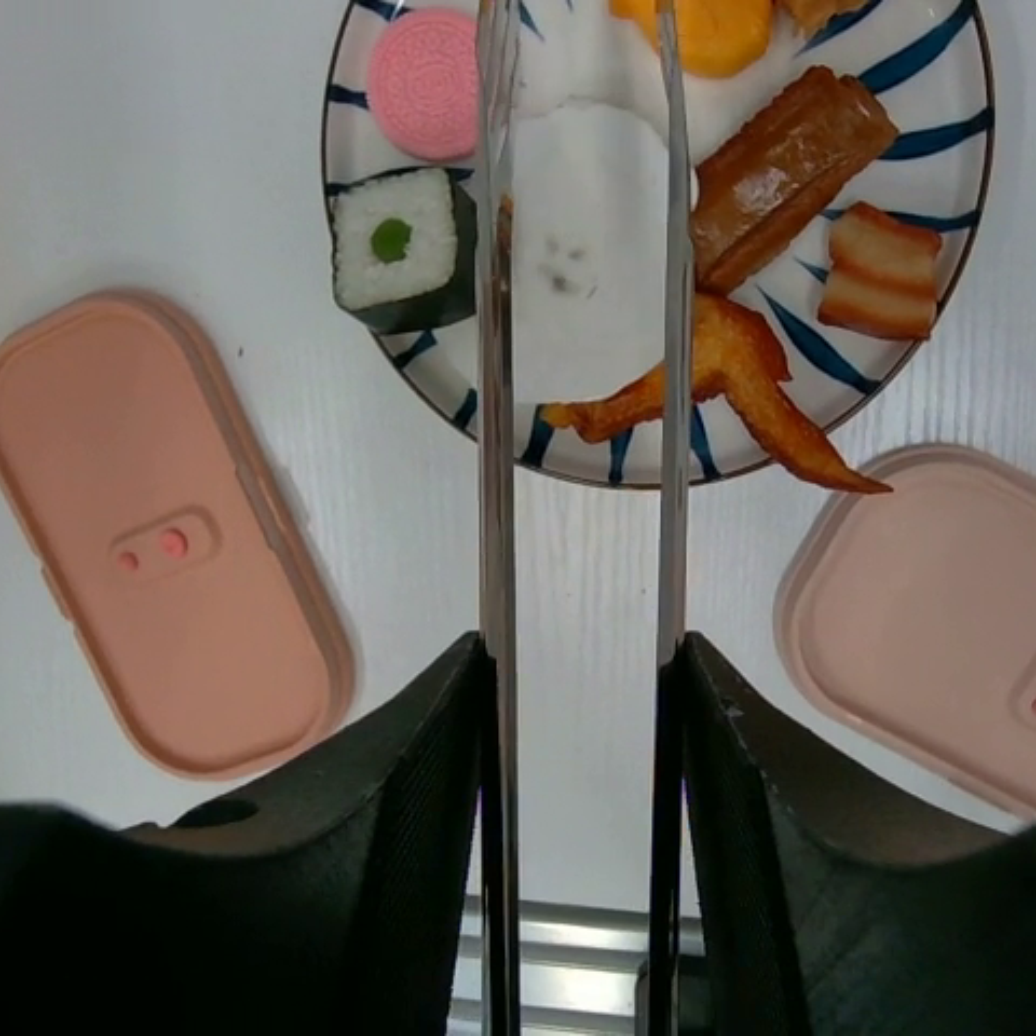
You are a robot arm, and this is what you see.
Could you tell me the width of the sushi roll at (406, 221), in centimeters? Reply in plain English.
Maybe 4.3 centimetres.
If I'm looking through this camera, how far away is the sushi roll at (406, 221), in centimeters? Reply in plain English.
It's about 24.8 centimetres away.
How far is the fried nugget at (737, 355) from me, looking through this camera, in centimeters? Reply in plain English.
25.0 centimetres from the camera.
